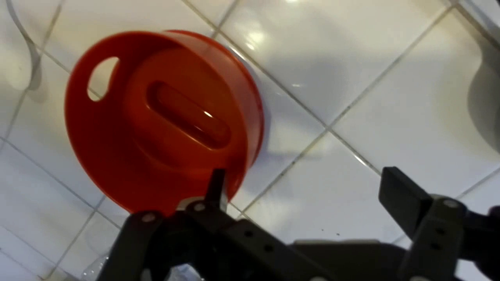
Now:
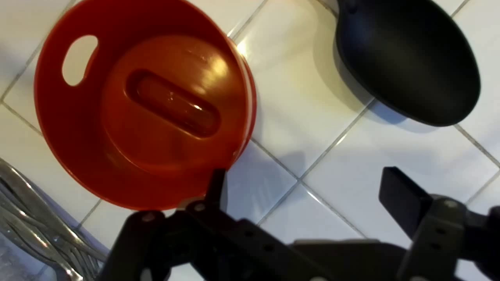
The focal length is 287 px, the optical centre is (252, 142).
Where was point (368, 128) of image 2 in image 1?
out of view
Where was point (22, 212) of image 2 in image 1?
hidden
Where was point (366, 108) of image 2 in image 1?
out of view
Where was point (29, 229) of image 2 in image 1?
hidden
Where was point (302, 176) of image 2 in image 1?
hidden
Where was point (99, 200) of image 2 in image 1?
hidden
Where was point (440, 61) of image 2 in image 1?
out of view
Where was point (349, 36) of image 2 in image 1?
out of view
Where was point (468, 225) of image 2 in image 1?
on the gripper
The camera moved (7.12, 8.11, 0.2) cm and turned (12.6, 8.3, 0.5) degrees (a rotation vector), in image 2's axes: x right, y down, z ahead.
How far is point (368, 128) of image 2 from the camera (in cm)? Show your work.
In image 1: out of view, so can't triangulate
Estimated depth ≈ 22.2 cm
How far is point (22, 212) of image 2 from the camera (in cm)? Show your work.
In image 1: hidden, so can't triangulate
Estimated depth ≈ 23.9 cm
